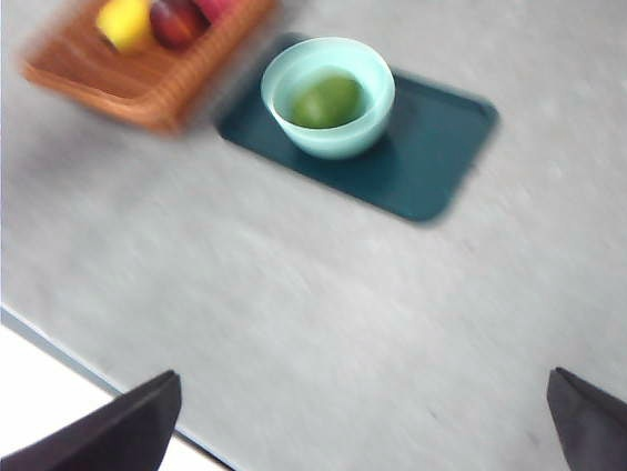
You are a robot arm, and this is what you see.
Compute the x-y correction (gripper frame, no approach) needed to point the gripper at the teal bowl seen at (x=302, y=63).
You'd move 6.1 cm left and 7.8 cm up.

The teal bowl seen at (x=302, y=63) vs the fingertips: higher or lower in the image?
In the image, the teal bowl seen at (x=302, y=63) appears higher than the fingertips.

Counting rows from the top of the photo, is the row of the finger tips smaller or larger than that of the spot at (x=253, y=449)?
The row number is smaller for the finger tips.

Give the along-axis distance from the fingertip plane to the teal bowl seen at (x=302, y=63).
That'd be 43.4 cm.

